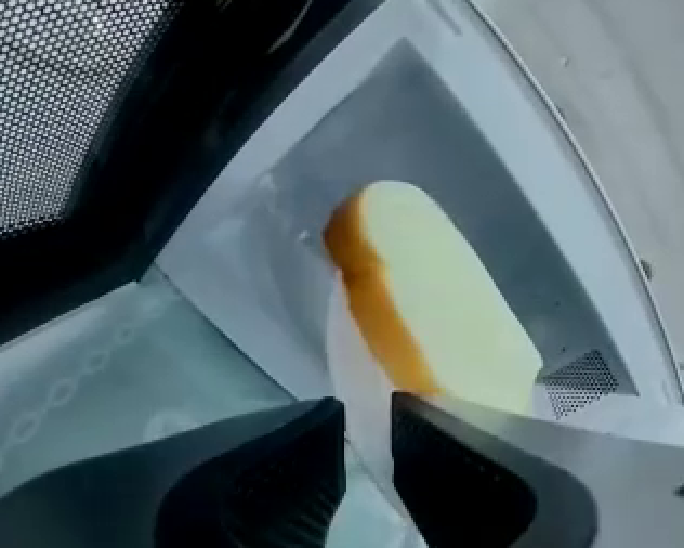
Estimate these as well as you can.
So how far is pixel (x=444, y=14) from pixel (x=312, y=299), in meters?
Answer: Estimated: 0.174 m.
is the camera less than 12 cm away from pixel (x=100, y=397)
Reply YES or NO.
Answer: NO
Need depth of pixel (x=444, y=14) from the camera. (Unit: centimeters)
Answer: I'd estimate 11.2 cm.
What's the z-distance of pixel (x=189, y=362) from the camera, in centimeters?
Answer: That's 21.6 cm.
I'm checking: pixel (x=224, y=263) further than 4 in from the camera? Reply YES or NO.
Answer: YES
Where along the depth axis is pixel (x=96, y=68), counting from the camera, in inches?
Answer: 2.9 in.
